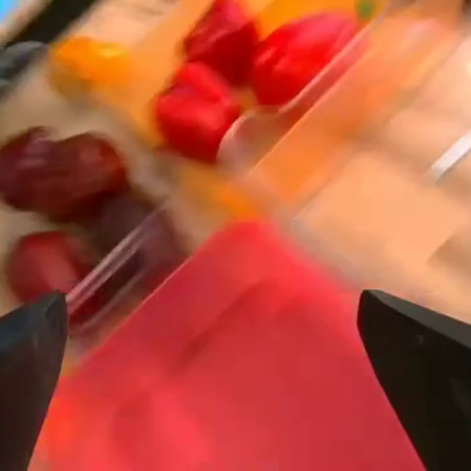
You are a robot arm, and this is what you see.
(1) Hand frame: the red pepper at (198, 109)'s up/down offset from the tool axis? Give it in meters.
Solution: It's 0.034 m up.
